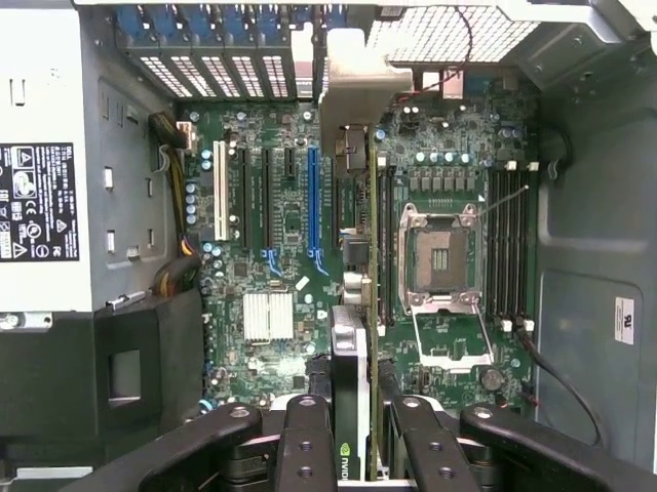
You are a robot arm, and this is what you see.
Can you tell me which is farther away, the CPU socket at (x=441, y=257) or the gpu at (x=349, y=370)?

The CPU socket.

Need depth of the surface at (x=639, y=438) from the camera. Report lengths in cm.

25.8 cm.

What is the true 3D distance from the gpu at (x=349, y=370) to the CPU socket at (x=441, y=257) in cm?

26.4 cm.

